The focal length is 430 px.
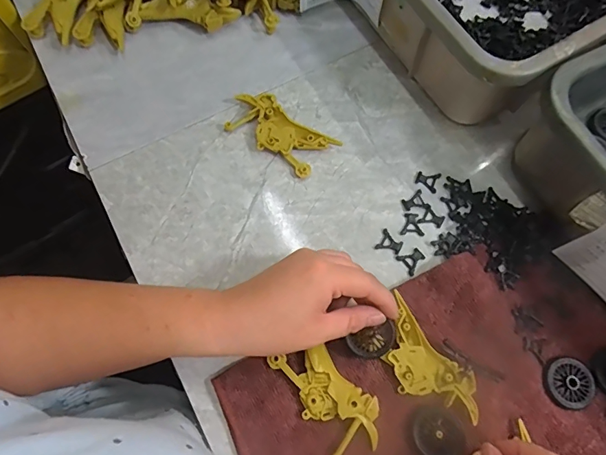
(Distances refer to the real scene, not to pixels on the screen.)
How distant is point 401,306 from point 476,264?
75 millimetres

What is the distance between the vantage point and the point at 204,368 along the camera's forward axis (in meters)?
0.342

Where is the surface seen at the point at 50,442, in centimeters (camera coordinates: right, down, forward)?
(-12.6, 10.8, 21.8)

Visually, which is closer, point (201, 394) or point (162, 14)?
point (201, 394)

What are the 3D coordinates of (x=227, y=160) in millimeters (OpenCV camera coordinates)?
(-70, -63, 406)

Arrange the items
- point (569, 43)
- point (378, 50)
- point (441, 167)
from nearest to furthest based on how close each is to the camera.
point (569, 43) → point (441, 167) → point (378, 50)

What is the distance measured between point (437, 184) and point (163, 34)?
0.320 m

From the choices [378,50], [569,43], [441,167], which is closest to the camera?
[569,43]

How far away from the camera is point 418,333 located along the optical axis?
34.2 cm

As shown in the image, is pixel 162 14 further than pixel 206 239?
Yes

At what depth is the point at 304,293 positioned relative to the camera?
28.3 centimetres

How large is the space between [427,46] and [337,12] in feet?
0.394

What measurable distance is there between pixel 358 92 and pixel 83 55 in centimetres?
28.3

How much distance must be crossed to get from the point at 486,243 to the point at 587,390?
13.2cm

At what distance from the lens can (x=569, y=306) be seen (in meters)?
0.357

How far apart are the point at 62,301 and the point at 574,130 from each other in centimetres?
37.2

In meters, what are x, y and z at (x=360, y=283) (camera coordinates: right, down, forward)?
(0.039, 0.038, 0.297)

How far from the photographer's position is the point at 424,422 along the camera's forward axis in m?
0.322

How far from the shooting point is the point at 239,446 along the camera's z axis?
0.321 metres

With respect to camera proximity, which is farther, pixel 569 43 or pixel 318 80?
pixel 318 80

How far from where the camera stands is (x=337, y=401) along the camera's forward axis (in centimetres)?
32.3

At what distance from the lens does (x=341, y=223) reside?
1.270ft

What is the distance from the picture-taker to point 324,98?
429 millimetres
